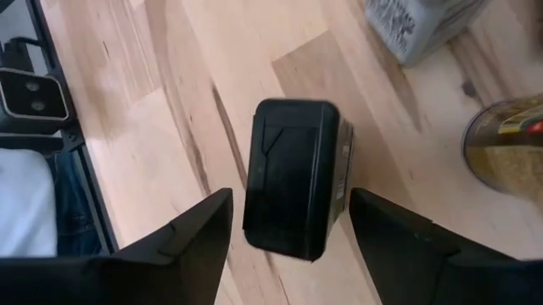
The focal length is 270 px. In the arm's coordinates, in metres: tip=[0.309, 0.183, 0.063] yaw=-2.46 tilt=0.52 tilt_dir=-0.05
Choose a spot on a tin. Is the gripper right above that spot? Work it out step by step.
Tin: at (288, 177)
Going straight down, the gripper lands at: (296, 199)
Offset right in the image ≈ 0.002 m
Offset up in the image ≈ 0.010 m
Image right, in the arm's axes = (cos(yaw), sin(yaw)) = (cos(-2.46), sin(-2.46)) = (-0.777, -0.630)
Image up, in the arm's axes = (-sin(yaw), cos(yaw)) = (0.630, -0.777)
Move = offset right × image right + offset up × image up = 0.002 × (-0.777, -0.630) + 0.010 × (0.630, -0.777) = (0.005, -0.009) m
Goal = tip + move = (0.309, 0.183) + (0.005, -0.009) = (0.314, 0.174) m
Distance to move = √(0.005² + (-0.009)²) = 0.010 m
Lined up (within 0.02 m)? 0.010 < 0.02, so yes
